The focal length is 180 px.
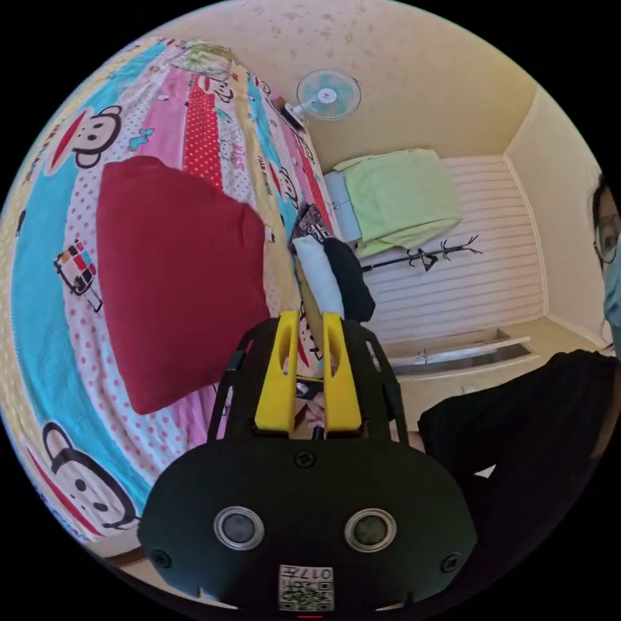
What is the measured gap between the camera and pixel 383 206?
1.70 m

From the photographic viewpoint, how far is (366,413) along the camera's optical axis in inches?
2.58

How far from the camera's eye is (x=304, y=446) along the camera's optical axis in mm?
49

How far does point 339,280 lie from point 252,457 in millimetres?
596

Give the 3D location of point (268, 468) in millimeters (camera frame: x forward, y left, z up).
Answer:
(43, 13, -45)

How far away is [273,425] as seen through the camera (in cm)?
6.1

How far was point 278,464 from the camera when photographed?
44mm

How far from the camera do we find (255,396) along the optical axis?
0.07 m

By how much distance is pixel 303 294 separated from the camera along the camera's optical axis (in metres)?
0.64

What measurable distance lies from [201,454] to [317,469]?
1.52 inches

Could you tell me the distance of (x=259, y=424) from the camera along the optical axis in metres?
0.06

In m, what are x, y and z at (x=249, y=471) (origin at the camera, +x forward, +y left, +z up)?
(0.041, 0.019, -0.046)

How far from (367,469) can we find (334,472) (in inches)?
0.40

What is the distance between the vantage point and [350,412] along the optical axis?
0.217ft

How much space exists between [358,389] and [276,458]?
0.146ft

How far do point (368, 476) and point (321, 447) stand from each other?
0.69 inches

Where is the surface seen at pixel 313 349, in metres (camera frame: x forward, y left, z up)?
(0.646, 0.000, -0.114)
